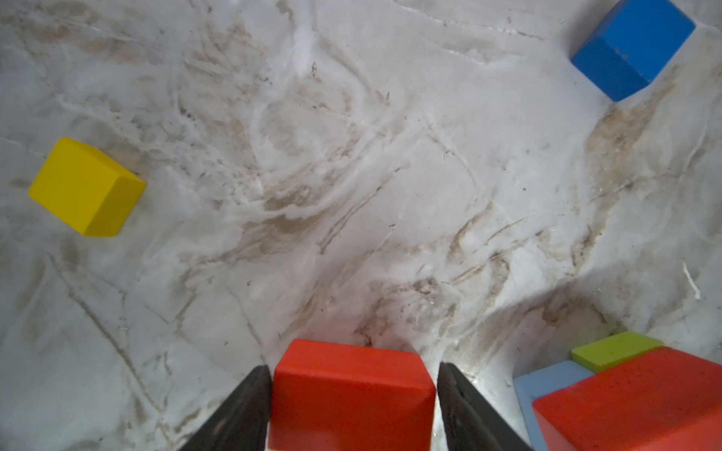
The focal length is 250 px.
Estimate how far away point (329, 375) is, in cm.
9.0
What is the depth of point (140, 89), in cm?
12.4
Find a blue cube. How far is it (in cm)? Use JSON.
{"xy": [643, 32], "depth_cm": 10.6}
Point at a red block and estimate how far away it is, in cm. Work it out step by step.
Pixel: (354, 397)
Endpoints: (272, 393), (434, 406)
Size in the image = √((434 - 272)² + (406 - 393)²) = 163 px
Real size ≈ 5.7 cm
Depth = focal length × real size / size in the image = 250 × 5.7 / 163 = 8.7 cm
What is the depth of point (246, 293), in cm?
12.4
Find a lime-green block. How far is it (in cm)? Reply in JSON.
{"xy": [602, 354], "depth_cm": 11.1}
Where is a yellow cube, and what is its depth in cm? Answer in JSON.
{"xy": [84, 186], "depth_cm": 11.0}
